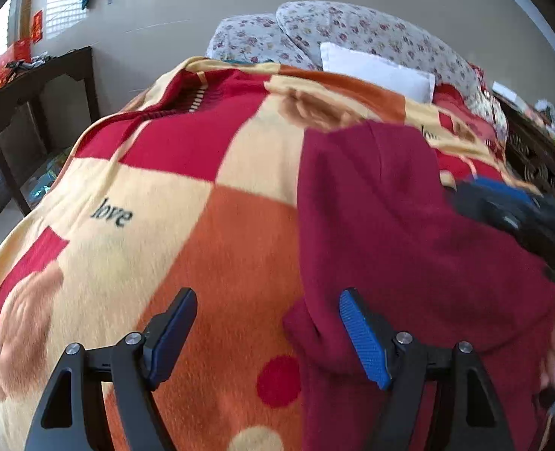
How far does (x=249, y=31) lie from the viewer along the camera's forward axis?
57.6 centimetres

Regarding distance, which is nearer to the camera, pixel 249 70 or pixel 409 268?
pixel 409 268

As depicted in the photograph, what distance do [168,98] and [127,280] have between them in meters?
0.299

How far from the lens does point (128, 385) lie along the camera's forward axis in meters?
0.045

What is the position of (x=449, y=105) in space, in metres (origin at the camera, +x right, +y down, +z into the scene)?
(0.629, -0.436, 0.584)

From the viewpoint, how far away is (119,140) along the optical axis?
0.687 feet

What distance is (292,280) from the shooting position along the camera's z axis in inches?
5.77

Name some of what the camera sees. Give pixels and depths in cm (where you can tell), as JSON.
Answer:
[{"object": "dark wooden table", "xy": [26, 99]}, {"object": "white pillow", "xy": [376, 71], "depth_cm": 54.4}, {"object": "checked blanket", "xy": [180, 216], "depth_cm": 15.8}, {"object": "maroon garment", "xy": [402, 239], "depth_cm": 13.6}]

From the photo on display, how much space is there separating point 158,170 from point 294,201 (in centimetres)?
12.2

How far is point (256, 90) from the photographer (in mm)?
279

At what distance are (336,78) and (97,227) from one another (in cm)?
41.9

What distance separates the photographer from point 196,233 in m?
0.152

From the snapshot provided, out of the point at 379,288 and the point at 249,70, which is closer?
the point at 379,288

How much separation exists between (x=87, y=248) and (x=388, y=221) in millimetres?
211

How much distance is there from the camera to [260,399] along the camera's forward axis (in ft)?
0.335

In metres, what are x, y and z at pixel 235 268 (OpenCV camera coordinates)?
(-0.027, 0.028, 0.144)

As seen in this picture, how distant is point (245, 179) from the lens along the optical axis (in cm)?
17.6

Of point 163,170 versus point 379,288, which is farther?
point 163,170
